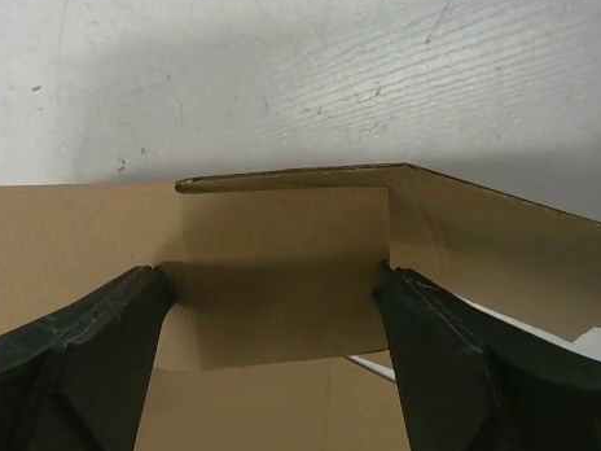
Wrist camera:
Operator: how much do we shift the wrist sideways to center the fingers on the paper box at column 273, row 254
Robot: From here, 0.3 centimetres right.
